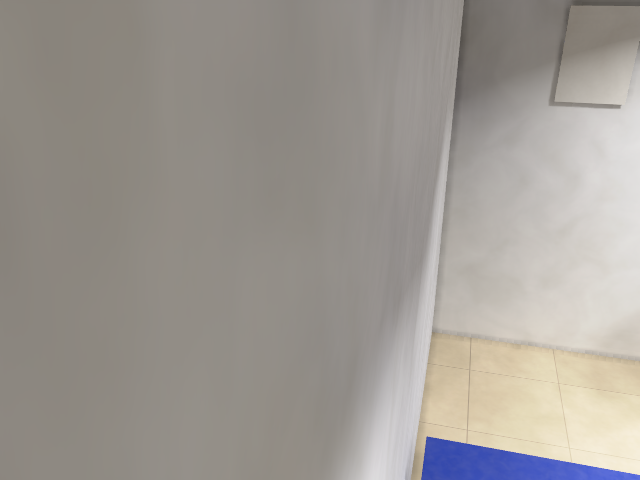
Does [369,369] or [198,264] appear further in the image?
[369,369]

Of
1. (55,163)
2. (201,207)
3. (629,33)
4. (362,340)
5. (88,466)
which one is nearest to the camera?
(55,163)

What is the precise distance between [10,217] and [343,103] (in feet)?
1.205

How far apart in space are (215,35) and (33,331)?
13.7cm

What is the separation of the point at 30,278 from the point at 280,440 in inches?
11.17

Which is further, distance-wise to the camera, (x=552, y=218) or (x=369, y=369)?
(x=552, y=218)

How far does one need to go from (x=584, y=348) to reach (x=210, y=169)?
4570 mm

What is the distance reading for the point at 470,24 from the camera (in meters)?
3.499

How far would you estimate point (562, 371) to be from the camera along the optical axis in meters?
4.095

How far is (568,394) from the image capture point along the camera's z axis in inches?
152.83

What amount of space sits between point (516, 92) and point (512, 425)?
2096mm

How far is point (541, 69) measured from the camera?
3.509 m

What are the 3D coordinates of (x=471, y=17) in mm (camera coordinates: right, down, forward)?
(917, -1347, 3481)

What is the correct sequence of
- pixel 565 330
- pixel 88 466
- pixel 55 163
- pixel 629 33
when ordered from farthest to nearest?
pixel 565 330 > pixel 629 33 > pixel 88 466 > pixel 55 163

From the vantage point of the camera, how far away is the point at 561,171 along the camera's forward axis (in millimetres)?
3743

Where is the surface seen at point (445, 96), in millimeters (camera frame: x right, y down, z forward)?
(516, -590, 2362)

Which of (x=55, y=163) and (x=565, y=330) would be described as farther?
(x=565, y=330)

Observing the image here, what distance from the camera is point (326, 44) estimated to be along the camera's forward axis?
1.310ft

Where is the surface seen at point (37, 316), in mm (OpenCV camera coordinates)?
(-72, 19, 146)

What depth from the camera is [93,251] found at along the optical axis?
166mm

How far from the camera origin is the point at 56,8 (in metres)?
0.141

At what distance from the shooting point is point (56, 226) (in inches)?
5.90

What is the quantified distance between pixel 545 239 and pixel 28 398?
13.639ft
